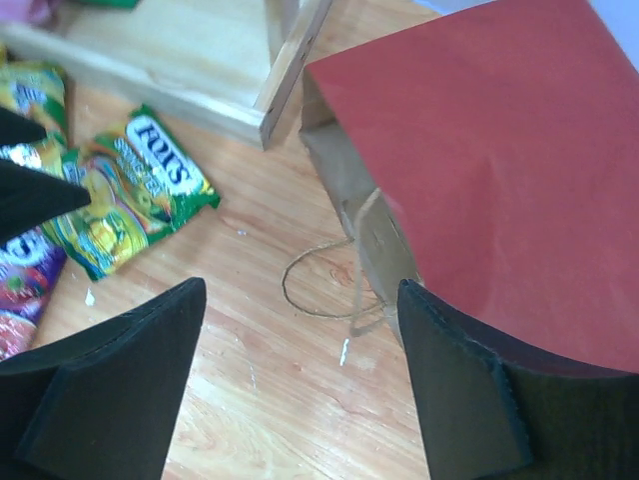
<question>Determine where the colourful packet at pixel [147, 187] lies with respect to the gripper's fingertips, reporting x, y, z in centimeters with camera axes x right, y down, z forward.</question>
<answer>(-15.8, -6.8, 22.7)</answer>
